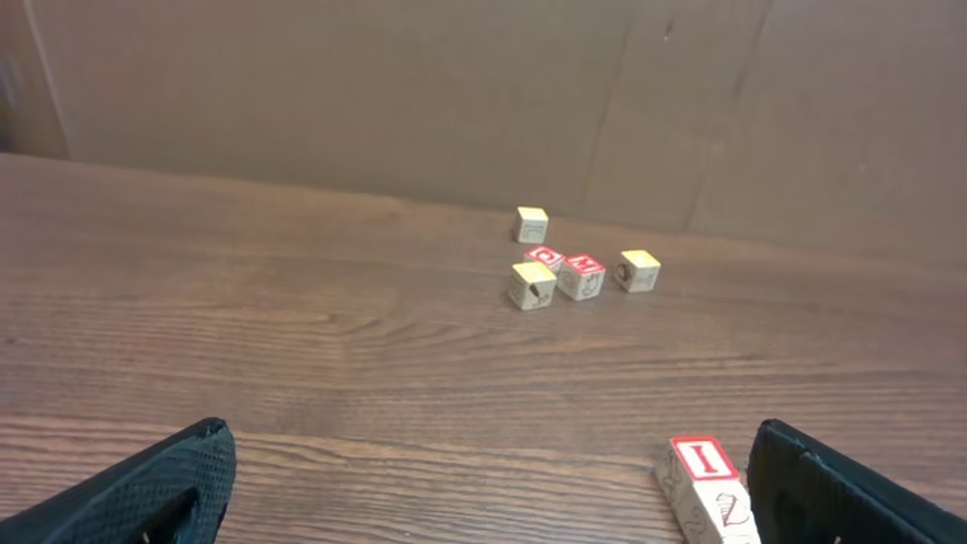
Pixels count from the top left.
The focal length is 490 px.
Query: Should the TCP slide left or right to align with the pale block @ 582,271?
Result: right
Query: How far ahead along the tool axis is the pale block @ 582,271 from the TCP in inches? Leave out the unit.
Result: 13.1
